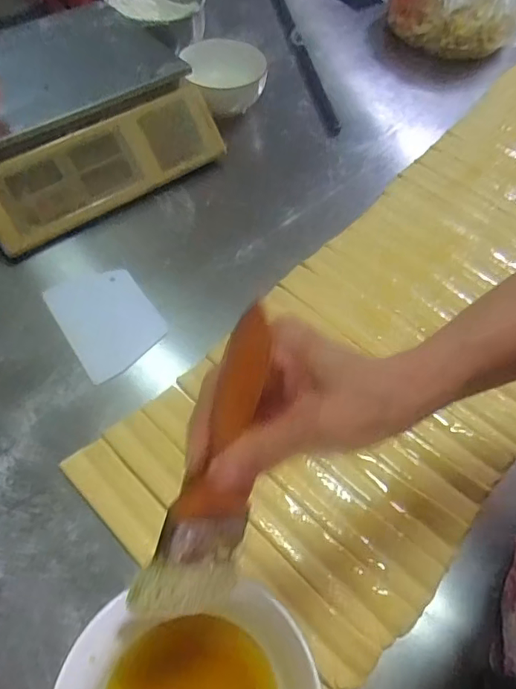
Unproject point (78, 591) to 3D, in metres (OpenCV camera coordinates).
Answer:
(-0.155, 0.213, 0.462)

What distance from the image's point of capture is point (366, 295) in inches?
25.83

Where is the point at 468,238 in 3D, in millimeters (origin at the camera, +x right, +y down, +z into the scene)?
(279, -140, 710)

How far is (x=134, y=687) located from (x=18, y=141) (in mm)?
592

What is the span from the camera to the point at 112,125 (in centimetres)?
69.0

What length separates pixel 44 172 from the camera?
659 millimetres

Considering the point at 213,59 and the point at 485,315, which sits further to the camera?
the point at 213,59

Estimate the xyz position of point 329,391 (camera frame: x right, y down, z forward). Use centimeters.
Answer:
(3.4, 2.2, 25.6)

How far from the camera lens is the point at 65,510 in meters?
0.502

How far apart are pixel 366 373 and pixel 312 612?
0.287m

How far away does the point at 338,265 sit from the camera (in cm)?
67.5

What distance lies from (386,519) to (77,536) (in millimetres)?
286

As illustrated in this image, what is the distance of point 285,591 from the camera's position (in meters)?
0.462

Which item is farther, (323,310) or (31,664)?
(323,310)

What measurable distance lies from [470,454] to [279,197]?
0.425 metres

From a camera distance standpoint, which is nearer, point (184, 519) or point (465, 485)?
point (184, 519)

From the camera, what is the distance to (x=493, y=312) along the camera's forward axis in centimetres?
31.5

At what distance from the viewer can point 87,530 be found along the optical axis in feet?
1.607

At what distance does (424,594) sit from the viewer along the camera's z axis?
46.7 cm

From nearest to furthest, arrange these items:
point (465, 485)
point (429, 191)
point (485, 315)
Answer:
point (485, 315), point (465, 485), point (429, 191)

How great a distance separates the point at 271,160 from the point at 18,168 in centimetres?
34.7

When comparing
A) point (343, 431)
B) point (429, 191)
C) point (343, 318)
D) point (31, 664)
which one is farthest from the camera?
point (429, 191)

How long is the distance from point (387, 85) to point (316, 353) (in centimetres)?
80.8
